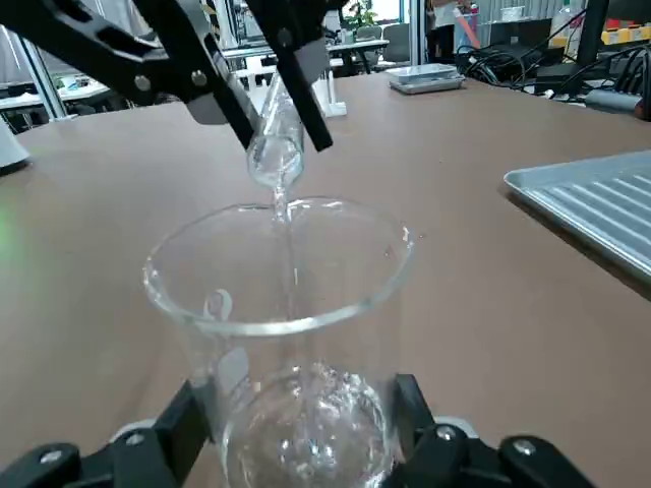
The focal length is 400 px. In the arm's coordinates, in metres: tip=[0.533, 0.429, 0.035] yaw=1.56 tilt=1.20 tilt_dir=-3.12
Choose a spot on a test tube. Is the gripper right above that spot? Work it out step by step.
Test tube: at (276, 153)
Spot straight below the gripper: (315, 436)
Offset right in the picture ≈ -0.005 m
Offset up in the picture ≈ 0.062 m
Picture right, in the arm's axes = (cos(yaw), sin(yaw)) = (cos(1.56), sin(1.56)) = (0.011, 1.000)
Picture up, in the arm's axes = (-sin(yaw), cos(yaw)) = (-1.000, 0.011)
Move = offset right × picture right + offset up × picture up = -0.005 × (0.011, 1.000) + 0.062 × (-1.000, 0.011) = (-0.062, -0.004) m
Target = tip + move = (0.533, 0.429) + (-0.062, -0.004) = (0.471, 0.425) m
Distance to move = √((-0.062)² + (-0.004)²) = 0.062 m
Lined up (within 0.02 m)? 0.062 ≥ 0.02, so no
